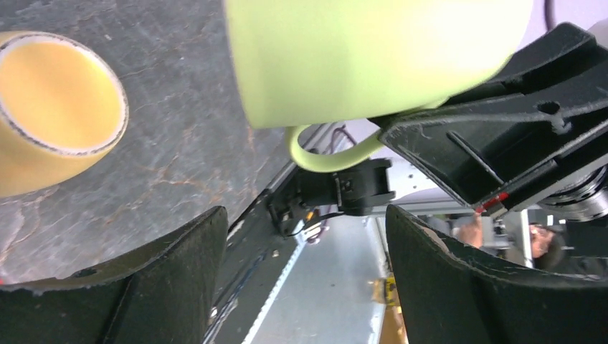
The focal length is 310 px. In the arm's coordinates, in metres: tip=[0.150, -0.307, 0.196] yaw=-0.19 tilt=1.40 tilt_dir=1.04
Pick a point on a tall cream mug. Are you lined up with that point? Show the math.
Tall cream mug: at (64, 109)
Where the gripper would land if lowered vertically: (86, 234)
Offset right in the picture ≈ -0.072 m
Offset up in the picture ≈ 0.042 m
Picture right, in the arm's axes = (cos(yaw), sin(yaw)) = (cos(-0.19), sin(-0.19)) = (0.982, -0.189)
Picture up, in the arm's axes = (-sin(yaw), cos(yaw)) = (0.189, 0.982)
Move = offset right × picture right + offset up × picture up = -0.072 × (0.982, -0.189) + 0.042 × (0.189, 0.982) = (-0.063, 0.055) m
Goal = tip + move = (0.150, -0.307) + (-0.063, 0.055) = (0.087, -0.252) m
Distance to move = √((-0.063)² + 0.055²) = 0.084 m
Lined up (within 0.02 m)? 0.084 ≥ 0.02, so no
